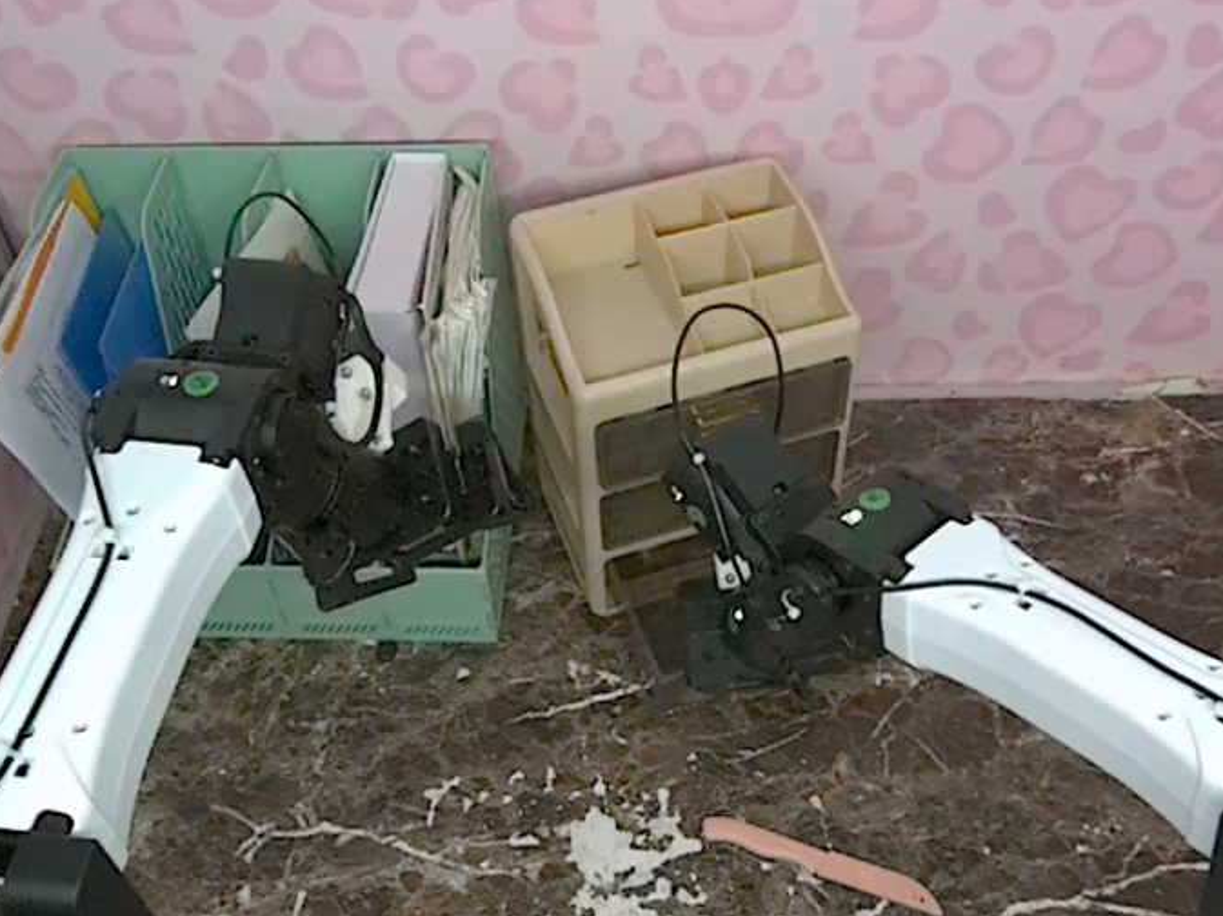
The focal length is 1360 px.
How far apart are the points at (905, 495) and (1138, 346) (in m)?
0.679
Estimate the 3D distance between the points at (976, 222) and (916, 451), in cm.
20.2
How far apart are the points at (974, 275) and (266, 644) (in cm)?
66.9
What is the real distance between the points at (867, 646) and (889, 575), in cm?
4.7
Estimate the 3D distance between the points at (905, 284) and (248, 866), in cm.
71.3
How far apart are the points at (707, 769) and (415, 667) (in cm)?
24.3
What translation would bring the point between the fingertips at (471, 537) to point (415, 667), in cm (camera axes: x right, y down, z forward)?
-7.1, 10.6, 21.0
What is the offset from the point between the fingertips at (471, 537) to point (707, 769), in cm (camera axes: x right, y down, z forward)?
15.4, 17.3, 14.6
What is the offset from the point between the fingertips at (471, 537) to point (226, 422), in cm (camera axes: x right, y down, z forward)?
-7.2, -5.4, -26.1
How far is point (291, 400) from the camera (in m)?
0.620
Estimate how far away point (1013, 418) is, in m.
1.221
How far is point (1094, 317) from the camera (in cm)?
121.9
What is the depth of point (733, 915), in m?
0.926
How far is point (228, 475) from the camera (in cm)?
57.3
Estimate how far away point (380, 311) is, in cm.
94.8
